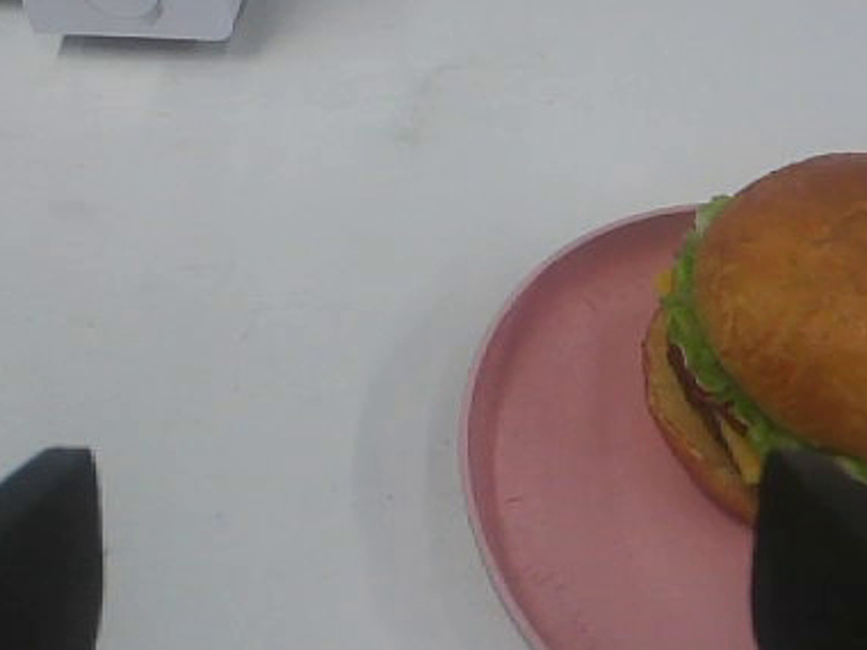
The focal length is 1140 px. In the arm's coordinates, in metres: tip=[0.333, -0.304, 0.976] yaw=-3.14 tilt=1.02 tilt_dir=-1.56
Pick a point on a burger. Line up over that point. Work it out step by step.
Burger: at (865, 320)
Going straight down, the gripper lands: below the picture
Error right in the picture: about 0.118 m
Error up in the picture: about 0.119 m
Picture right, in the arm's axes = (cos(yaw), sin(yaw)) = (cos(-3.14), sin(-3.14)) = (-1.000, -0.002)
Picture up, in the arm's axes = (-sin(yaw), cos(yaw)) = (0.002, -1.000)
Move = error right * picture right + error up * picture up = 0.118 * (-1.000, -0.002) + 0.119 * (0.002, -1.000) = (-0.118, -0.119) m
Target = tip + move = (0.333, -0.304) + (-0.118, -0.119) = (0.215, -0.423) m
Distance to move = sqrt((-0.118)^2 + (-0.119)^2) = 0.168 m
Lined up already (within 0.02 m)? 0.168 >= 0.02, so no
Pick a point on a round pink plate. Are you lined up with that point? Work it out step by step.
Round pink plate: at (580, 505)
Going straight down, the gripper lands: below the picture
Error right in the picture: about 0.051 m
Error up in the picture: about 0.107 m
Picture right, in the arm's axes = (cos(yaw), sin(yaw)) = (cos(-3.14), sin(-3.14)) = (-1.000, -0.002)
Picture up, in the arm's axes = (-sin(yaw), cos(yaw)) = (0.002, -1.000)
Move = error right * picture right + error up * picture up = 0.051 * (-1.000, -0.002) + 0.107 * (0.002, -1.000) = (-0.051, -0.107) m
Target = tip + move = (0.333, -0.304) + (-0.051, -0.107) = (0.282, -0.411) m
Distance to move = sqrt((-0.051)^2 + (-0.107)^2) = 0.119 m
Lined up (within 0.02 m)? 0.119 >= 0.02, so no
